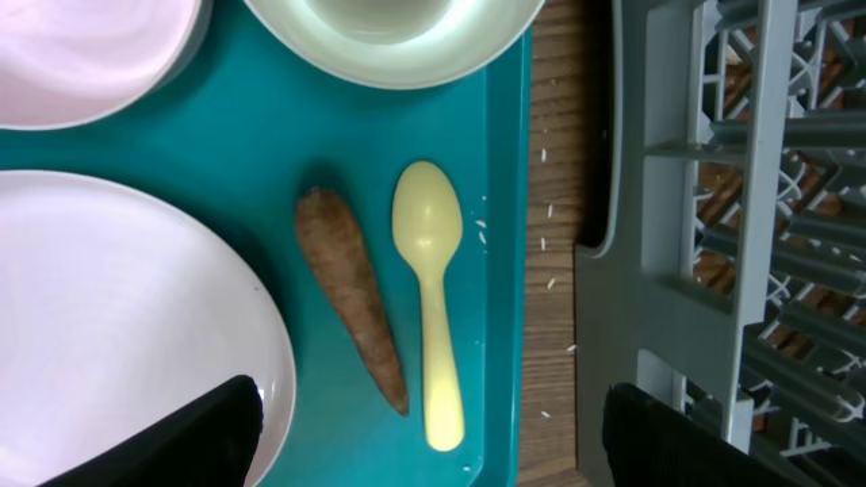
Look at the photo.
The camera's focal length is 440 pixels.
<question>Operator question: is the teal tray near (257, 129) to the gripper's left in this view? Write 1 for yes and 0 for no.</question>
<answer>1</answer>
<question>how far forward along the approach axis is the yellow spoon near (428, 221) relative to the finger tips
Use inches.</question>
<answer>Approx. 4.8 in.</answer>
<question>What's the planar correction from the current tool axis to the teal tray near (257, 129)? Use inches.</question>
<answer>3.0 in to the left, 1.3 in up.</answer>
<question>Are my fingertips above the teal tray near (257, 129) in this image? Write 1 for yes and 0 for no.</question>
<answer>0.</answer>
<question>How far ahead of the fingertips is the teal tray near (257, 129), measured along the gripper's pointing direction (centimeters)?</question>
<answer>Approx. 12.5 cm.</answer>
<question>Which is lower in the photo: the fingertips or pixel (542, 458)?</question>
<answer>Pixel (542, 458).</answer>
